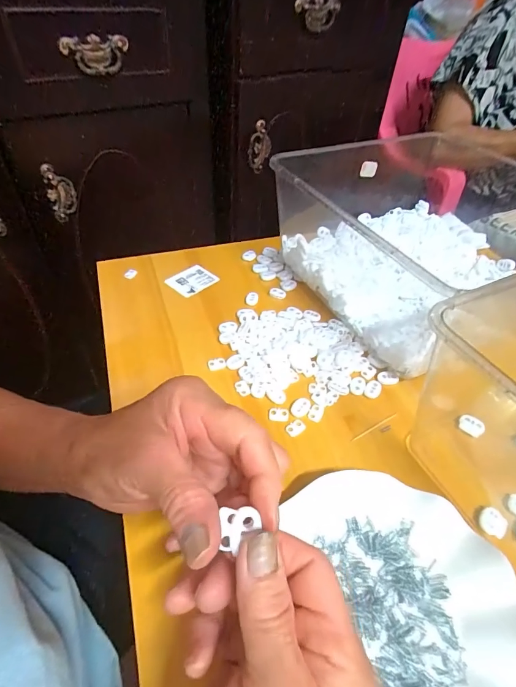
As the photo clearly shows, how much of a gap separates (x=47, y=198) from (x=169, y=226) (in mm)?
314

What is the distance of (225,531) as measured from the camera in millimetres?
179

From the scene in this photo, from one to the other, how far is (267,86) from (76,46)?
0.27m

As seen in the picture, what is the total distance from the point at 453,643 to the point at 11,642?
258mm

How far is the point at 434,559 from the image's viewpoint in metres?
0.28

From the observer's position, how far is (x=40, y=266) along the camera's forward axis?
2.068ft

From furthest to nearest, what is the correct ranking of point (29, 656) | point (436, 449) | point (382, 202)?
point (382, 202), point (436, 449), point (29, 656)

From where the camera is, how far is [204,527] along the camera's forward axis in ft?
0.55

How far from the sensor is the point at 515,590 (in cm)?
25.3

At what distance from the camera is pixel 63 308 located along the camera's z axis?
69.3cm

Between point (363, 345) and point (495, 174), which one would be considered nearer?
point (363, 345)

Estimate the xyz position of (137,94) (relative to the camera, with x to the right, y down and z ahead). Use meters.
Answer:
(-0.177, -0.366, 0.556)

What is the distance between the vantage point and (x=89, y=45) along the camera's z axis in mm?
492

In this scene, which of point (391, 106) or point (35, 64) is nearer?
point (35, 64)

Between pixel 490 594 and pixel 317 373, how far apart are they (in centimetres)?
22.3

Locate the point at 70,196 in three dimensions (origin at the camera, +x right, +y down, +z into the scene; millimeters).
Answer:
(-303, -238, 611)

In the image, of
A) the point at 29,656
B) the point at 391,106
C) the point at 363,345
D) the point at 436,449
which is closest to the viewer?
the point at 29,656

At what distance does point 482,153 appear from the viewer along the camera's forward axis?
2.606ft

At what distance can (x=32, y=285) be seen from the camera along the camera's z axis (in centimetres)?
65.0

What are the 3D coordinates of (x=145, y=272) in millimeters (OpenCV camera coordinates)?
(-154, -97, 517)

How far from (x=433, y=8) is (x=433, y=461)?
5.114 feet

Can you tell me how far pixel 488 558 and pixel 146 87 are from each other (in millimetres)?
688
